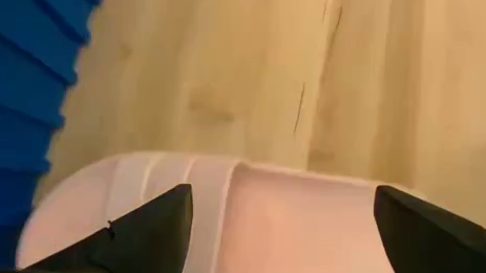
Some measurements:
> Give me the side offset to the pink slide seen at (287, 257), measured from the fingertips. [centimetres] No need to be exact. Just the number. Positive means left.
-1
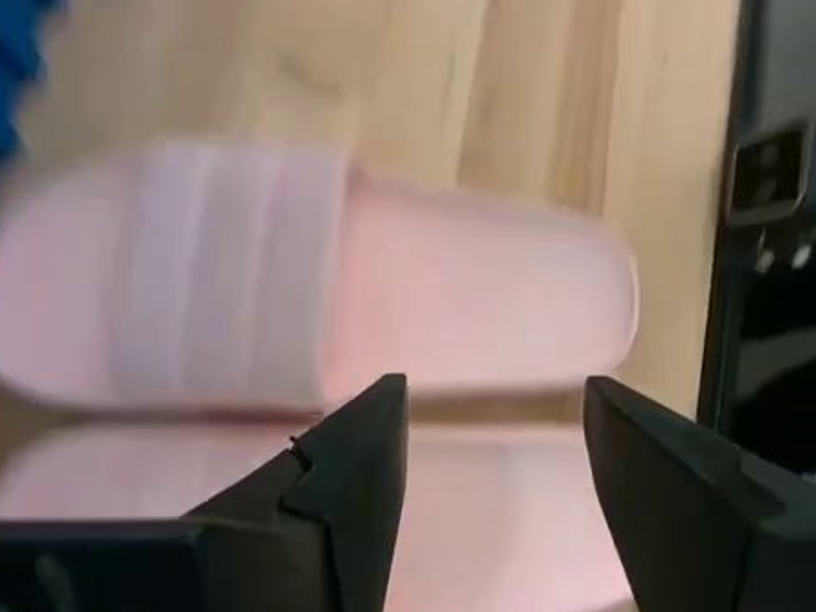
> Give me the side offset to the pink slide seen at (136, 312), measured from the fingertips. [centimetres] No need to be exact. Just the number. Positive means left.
14
